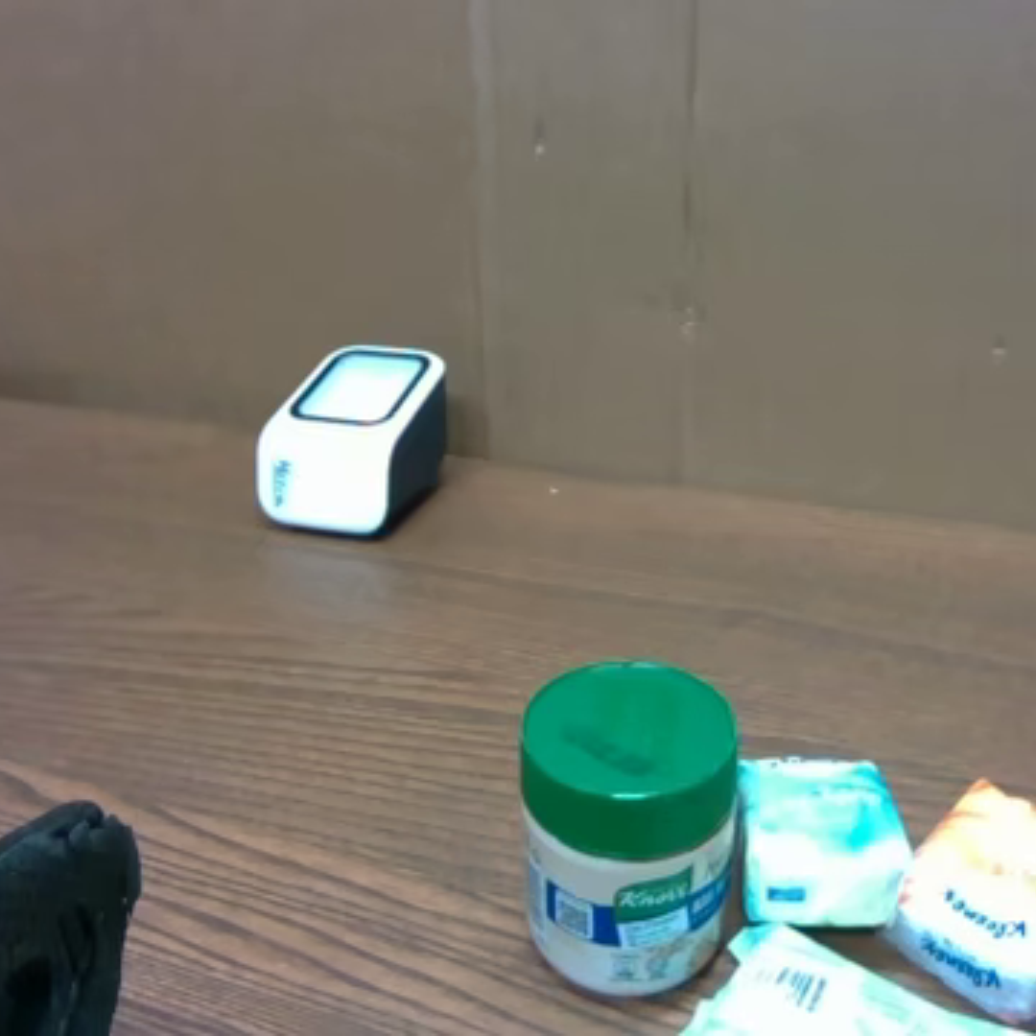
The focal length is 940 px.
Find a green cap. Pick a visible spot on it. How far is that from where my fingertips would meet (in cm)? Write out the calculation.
Where the fingertips would meet: pixel (610, 856), depth ≈ 9.5 cm
Green cap: pixel (631, 723), depth ≈ 27.5 cm
Forward = object depth − fingertip depth = 27.5 − 9.5 = 18.0 cm
Right of the fingertips ≈ 0.6 cm
Down from the fingertips ≈ 2.7 cm
Total distance = √(forward² + right² + down²) = √(18.0² + 0.6² + 2.7²) = 18.2 cm
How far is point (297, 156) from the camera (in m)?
0.654
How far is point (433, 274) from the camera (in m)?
0.655
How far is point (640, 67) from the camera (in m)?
0.551
